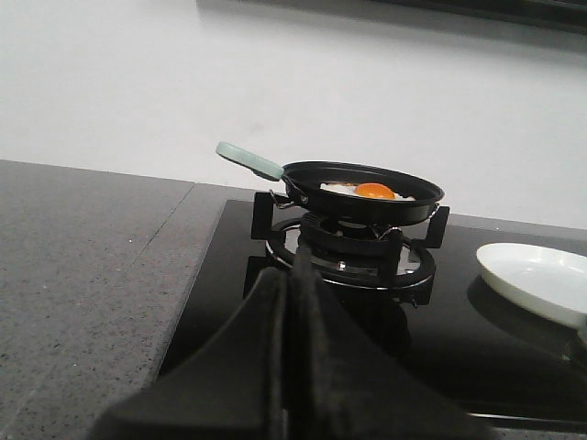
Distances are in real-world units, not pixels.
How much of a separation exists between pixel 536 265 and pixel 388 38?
38.4cm

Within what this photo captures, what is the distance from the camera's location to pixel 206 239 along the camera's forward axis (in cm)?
48.5

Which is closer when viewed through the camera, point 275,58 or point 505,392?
point 505,392

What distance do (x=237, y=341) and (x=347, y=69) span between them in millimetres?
662

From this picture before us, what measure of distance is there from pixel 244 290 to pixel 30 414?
178 millimetres

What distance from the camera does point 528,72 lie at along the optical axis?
0.709 m

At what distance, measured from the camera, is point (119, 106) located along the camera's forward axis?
2.267ft

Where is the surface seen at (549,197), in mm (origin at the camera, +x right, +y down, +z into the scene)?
(431, -4, 766)

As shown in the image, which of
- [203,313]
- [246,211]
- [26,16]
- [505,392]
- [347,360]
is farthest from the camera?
[26,16]

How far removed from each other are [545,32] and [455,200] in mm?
288

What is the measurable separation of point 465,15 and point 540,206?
1.127 feet

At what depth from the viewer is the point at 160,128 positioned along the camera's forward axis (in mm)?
703

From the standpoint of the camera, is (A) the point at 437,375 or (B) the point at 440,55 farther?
(B) the point at 440,55

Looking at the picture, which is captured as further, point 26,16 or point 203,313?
point 26,16

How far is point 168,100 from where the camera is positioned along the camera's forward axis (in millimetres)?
692

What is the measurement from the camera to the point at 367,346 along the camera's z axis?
0.245ft

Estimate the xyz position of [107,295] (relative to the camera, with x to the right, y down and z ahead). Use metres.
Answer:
(-0.142, 0.073, 0.344)

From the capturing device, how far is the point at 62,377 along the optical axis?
25.1 cm

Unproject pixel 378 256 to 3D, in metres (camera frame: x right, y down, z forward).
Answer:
(0.080, 0.054, 0.426)

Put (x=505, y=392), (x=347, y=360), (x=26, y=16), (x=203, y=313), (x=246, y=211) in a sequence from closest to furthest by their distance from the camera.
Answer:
(x=347, y=360) → (x=505, y=392) → (x=203, y=313) → (x=246, y=211) → (x=26, y=16)

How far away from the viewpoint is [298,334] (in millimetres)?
94

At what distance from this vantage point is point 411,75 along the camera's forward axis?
700 mm
